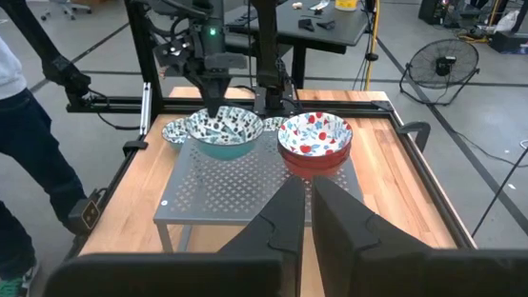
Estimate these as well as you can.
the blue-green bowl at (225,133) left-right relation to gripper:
left
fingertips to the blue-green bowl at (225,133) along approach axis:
397 mm
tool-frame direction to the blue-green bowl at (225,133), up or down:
down
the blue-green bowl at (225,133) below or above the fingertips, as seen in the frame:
above
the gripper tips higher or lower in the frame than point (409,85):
lower
